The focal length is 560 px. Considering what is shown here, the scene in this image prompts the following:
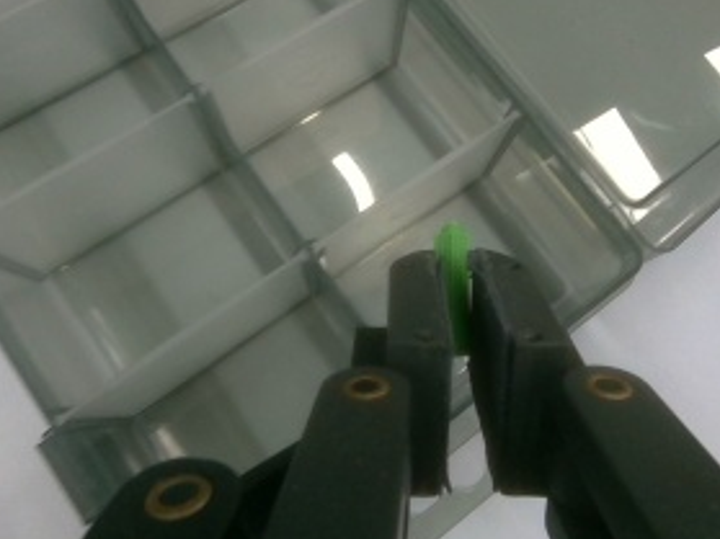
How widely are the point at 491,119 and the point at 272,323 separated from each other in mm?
95

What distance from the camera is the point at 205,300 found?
0.544 feet

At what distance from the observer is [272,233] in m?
0.17

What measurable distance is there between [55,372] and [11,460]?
0.02 metres

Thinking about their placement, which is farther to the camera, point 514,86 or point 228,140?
point 514,86

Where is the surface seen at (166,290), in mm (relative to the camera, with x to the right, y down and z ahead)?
(-55, 6, 166)

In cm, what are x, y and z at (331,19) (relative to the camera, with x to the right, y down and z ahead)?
(-0.7, -6.3, 14.1)

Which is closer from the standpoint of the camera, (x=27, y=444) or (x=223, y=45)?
(x=27, y=444)

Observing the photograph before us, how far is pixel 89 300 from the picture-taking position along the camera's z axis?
0.17 meters

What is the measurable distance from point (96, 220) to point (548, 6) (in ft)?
0.53

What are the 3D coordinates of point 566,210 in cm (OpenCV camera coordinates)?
(6.6, -1.9, 17.4)

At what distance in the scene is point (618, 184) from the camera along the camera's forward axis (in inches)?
6.86

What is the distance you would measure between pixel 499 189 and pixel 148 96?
113 millimetres

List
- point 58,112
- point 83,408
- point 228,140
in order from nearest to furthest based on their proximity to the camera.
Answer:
1. point 83,408
2. point 228,140
3. point 58,112

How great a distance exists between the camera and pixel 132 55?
7.10 inches

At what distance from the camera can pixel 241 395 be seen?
6.30 inches

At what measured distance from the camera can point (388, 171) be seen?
0.17 meters

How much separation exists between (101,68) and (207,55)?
0.104ft

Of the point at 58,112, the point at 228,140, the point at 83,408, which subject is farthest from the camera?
the point at 58,112

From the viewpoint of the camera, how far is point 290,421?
15.9 cm

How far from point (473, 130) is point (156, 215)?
10.1 centimetres

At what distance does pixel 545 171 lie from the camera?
17.6 centimetres

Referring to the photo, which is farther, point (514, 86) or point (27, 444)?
point (514, 86)
